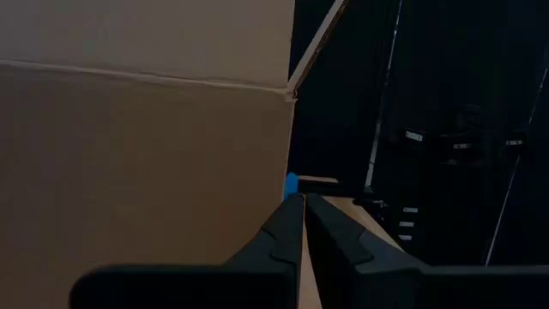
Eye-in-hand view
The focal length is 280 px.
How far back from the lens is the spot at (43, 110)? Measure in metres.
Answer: roughly 0.188 metres
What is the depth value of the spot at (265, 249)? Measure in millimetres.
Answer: roughly 63 millimetres
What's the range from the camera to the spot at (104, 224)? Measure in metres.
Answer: roughly 0.212 metres
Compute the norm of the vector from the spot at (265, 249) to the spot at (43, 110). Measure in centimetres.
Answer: roughly 20.7 centimetres
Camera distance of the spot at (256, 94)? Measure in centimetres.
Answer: roughly 19.0 centimetres
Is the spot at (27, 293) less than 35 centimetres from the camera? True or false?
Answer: true
